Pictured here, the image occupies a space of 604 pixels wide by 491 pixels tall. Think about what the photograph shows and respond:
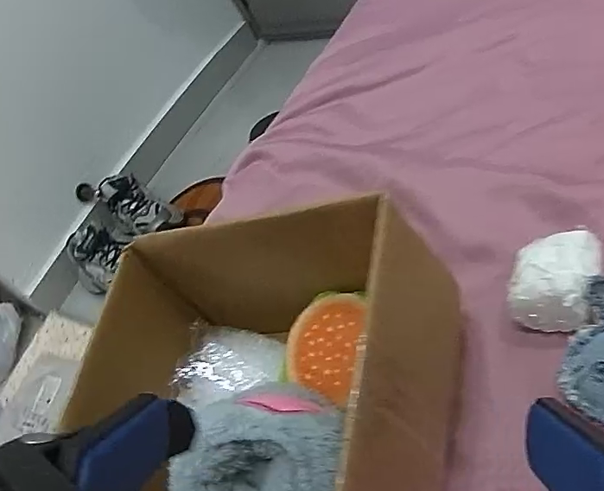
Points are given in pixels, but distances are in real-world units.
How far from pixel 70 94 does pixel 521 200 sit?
1.241 meters

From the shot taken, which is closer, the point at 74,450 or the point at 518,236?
the point at 74,450

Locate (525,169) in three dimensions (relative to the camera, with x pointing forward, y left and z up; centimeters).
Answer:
(35.5, -12.8, 4.4)

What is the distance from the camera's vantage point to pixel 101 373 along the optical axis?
0.307 metres

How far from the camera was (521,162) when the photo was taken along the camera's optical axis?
36.0 centimetres

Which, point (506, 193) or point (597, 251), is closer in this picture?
point (597, 251)

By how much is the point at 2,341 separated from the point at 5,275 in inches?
5.66

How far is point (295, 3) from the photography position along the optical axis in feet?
5.128

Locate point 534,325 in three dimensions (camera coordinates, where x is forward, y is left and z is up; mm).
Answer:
(290, -110, -38)

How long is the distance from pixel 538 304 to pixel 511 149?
127 millimetres

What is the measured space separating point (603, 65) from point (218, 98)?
1.344 meters

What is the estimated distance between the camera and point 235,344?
340 millimetres

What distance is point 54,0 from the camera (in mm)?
1273

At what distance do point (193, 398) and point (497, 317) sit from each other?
6.31 inches

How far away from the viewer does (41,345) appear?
1.267m

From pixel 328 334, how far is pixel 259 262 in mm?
50

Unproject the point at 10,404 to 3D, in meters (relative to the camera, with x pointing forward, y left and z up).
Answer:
(1.159, 0.579, -0.310)

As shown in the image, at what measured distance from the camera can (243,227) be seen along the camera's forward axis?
304 mm

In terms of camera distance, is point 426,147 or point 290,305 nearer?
point 290,305

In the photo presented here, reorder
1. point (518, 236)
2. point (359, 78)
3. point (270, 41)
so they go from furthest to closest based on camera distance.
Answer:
point (270, 41) → point (359, 78) → point (518, 236)

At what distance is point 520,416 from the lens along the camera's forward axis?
27.3 cm

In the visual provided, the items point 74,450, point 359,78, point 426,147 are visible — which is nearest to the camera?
point 74,450

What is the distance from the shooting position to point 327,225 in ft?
0.935
